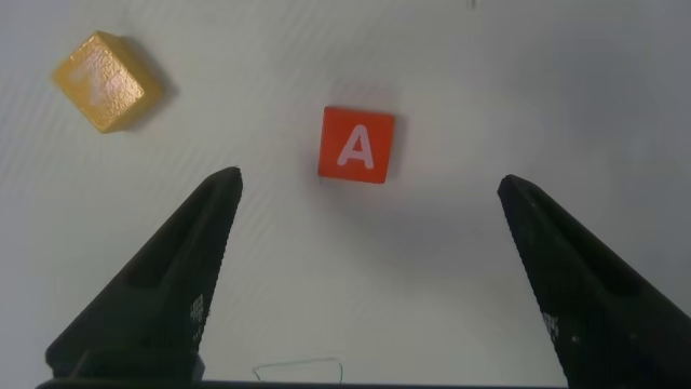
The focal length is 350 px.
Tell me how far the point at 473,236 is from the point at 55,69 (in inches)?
7.84

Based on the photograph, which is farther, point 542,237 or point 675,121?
point 675,121

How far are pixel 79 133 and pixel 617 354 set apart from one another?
0.213 m

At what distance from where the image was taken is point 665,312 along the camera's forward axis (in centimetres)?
7.3

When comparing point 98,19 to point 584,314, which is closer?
point 584,314

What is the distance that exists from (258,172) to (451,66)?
3.95 inches

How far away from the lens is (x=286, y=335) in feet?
0.640

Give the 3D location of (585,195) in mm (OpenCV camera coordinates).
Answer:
(118, -2, 169)

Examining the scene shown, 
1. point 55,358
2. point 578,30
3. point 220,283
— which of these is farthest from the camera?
point 220,283

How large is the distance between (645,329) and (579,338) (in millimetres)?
16

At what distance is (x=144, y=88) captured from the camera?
0.144 m

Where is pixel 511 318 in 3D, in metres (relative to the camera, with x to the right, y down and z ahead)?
(0.092, 0.065, 0.190)

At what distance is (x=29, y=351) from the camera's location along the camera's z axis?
20.1 centimetres

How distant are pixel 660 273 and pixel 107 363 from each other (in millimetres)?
239

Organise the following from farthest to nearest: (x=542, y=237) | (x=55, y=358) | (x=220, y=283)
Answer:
(x=220, y=283) → (x=542, y=237) → (x=55, y=358)

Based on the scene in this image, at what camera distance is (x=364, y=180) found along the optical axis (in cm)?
15.4

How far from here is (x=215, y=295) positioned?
0.617ft

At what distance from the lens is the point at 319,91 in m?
0.157

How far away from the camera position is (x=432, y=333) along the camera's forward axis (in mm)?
193

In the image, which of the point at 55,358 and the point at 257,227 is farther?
the point at 257,227

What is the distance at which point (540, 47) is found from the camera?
5.93 inches

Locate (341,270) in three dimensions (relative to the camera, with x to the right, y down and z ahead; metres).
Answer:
(0.000, 0.038, 0.183)

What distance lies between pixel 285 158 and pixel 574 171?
5.44 inches
